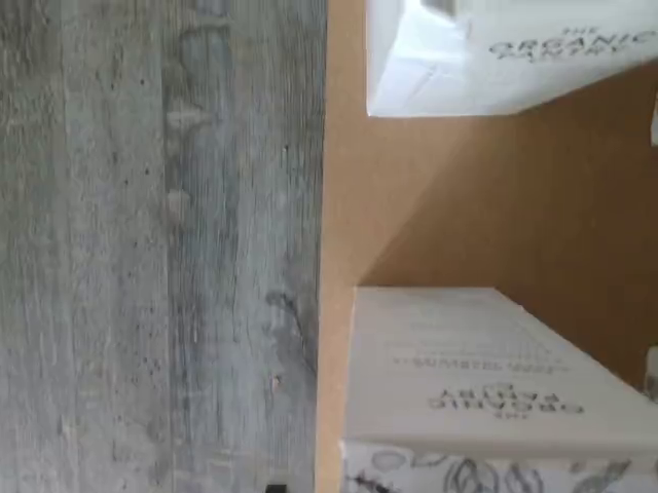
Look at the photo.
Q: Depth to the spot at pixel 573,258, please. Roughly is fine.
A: Approximately 28 centimeters.
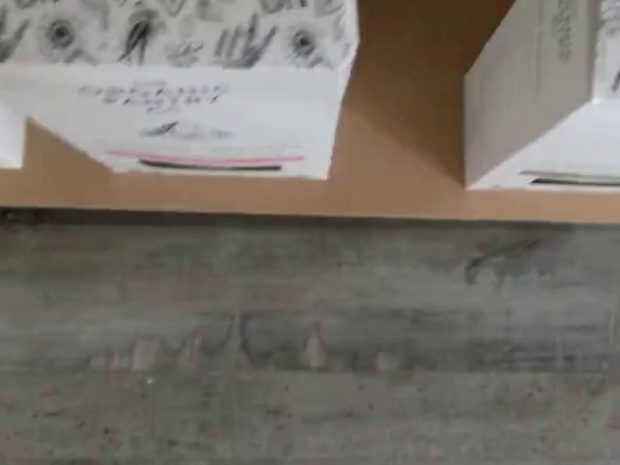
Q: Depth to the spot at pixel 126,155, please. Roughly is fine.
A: Approximately 32 centimeters.
